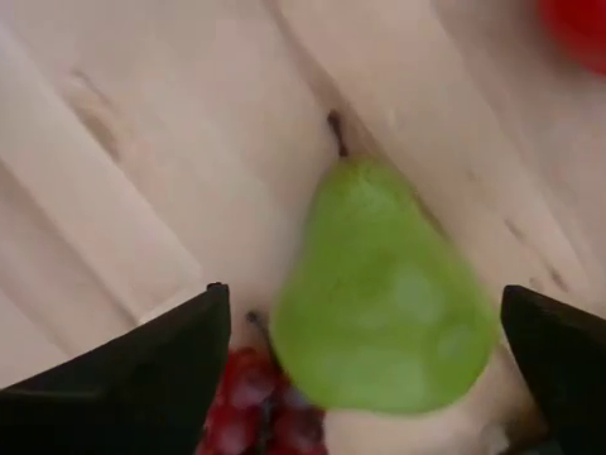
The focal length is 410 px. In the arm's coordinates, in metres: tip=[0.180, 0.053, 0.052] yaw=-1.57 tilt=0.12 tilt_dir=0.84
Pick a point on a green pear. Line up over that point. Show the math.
Green pear: pixel (383, 303)
Going straight down, the gripper lands at: (372, 289)
Offset right in the picture ≈ 0.003 m
Offset up in the picture ≈ -0.004 m
Picture right, in the arm's axes = (cos(yaw), sin(yaw)) = (cos(-1.57), sin(-1.57)) = (0.001, -1.000)
Picture up, in the arm's axes = (-sin(yaw), cos(yaw)) = (1.000, 0.001)
Move = offset right * picture right + offset up * picture up = 0.003 * (0.001, -1.000) + (-0.004) * (1.000, 0.001) = (-0.004, -0.003) m
New position = tip + move = (0.180, 0.053) + (-0.004, -0.003) = (0.176, 0.050) m
Length of the move = sqrt((-0.004)^2 + (-0.003)^2) = 0.005 m
Lined up already (within 0.02 m)? 0.005 < 0.02, so yes
